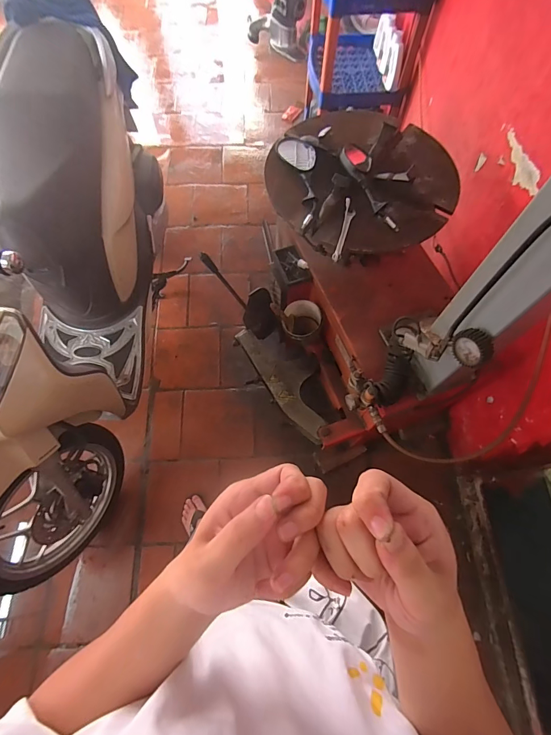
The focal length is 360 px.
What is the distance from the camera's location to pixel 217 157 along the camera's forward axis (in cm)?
208.3

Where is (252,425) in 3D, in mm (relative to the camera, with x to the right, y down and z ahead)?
(-97, 243, 1523)

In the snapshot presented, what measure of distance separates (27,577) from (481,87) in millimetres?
2119

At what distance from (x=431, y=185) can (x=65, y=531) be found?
154.7cm

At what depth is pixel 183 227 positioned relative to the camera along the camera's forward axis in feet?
6.26

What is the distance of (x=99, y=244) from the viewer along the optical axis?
1147 mm

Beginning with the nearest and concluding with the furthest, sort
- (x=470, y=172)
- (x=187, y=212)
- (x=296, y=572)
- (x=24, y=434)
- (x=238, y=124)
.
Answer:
(x=296, y=572) < (x=24, y=434) < (x=470, y=172) < (x=187, y=212) < (x=238, y=124)

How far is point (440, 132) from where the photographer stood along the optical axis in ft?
4.72

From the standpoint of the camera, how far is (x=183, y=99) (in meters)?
2.24

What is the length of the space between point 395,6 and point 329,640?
2.01 metres

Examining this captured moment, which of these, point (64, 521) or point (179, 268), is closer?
point (64, 521)

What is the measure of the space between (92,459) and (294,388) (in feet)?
2.33

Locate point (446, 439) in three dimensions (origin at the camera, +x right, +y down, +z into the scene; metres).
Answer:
(0.712, 0.299, 1.504)

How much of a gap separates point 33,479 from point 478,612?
5.049ft

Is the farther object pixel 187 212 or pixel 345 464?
pixel 187 212

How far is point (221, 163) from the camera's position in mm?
2075

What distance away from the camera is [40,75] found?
1.07 metres

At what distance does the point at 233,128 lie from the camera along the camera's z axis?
7.184ft

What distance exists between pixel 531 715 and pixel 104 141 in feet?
7.10

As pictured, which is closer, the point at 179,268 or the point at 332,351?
the point at 332,351

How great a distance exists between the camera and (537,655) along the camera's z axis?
125.8 cm

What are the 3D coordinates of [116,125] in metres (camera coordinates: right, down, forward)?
(-0.498, -0.758, 1.134)

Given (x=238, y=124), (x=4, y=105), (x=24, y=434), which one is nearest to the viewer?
(x=24, y=434)
